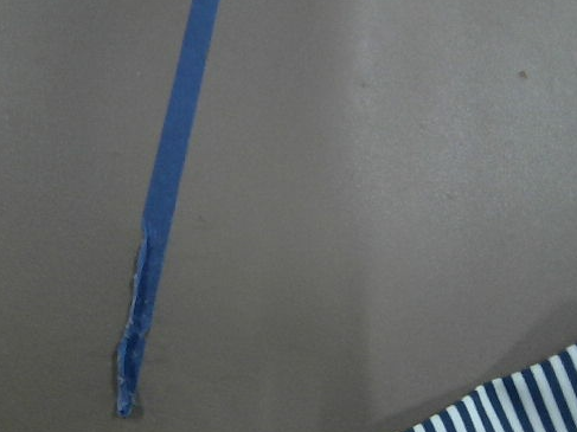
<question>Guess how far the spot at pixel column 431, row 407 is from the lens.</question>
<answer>The spot at pixel column 431, row 407 sits about 17.4 centimeters away.</answer>
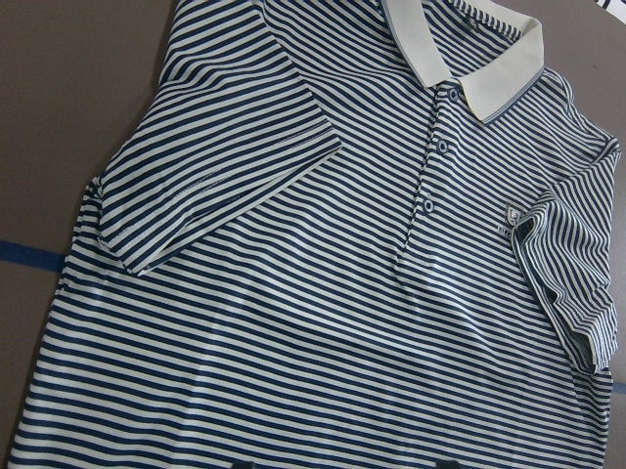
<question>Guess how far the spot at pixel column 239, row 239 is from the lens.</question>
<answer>The spot at pixel column 239, row 239 sits about 28.5 centimeters away.</answer>
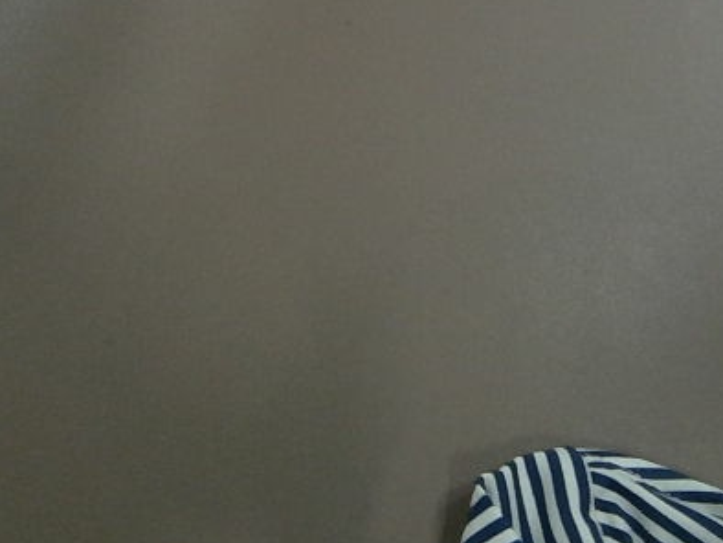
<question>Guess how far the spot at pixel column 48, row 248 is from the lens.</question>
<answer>The spot at pixel column 48, row 248 sits about 23.1 centimeters away.</answer>
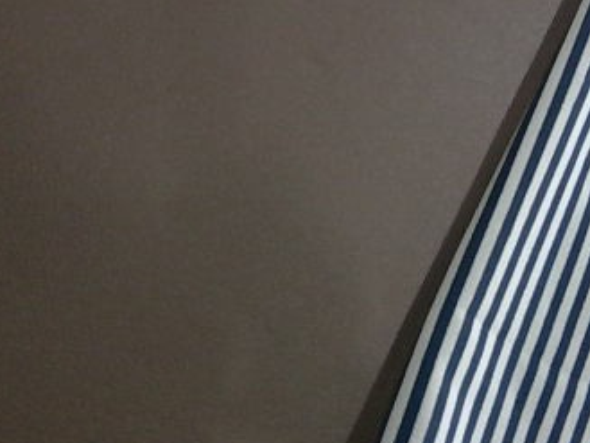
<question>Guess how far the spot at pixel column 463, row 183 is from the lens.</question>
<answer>The spot at pixel column 463, row 183 sits about 21.3 centimeters away.</answer>
